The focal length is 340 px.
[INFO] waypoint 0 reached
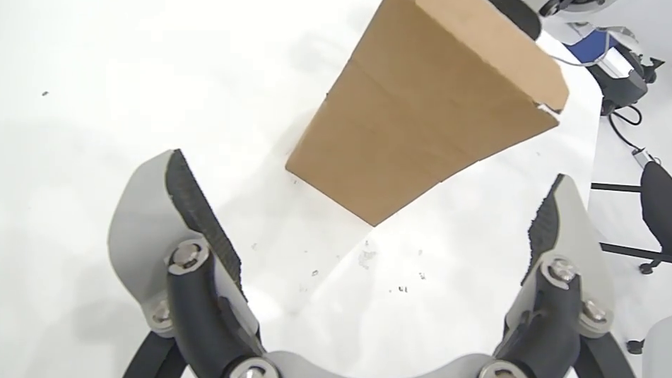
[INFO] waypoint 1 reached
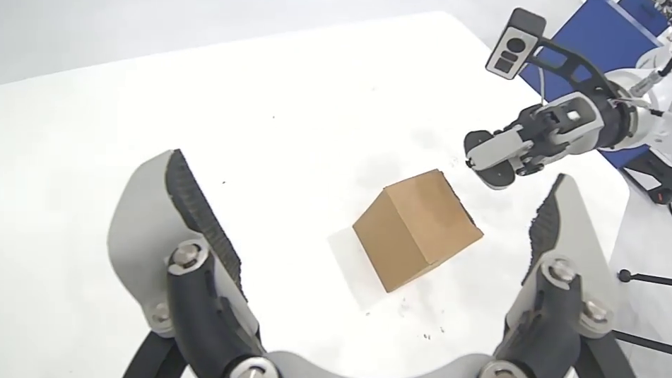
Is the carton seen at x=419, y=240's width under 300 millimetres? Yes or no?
Yes
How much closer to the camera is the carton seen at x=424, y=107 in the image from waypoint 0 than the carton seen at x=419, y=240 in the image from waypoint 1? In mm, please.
150 millimetres
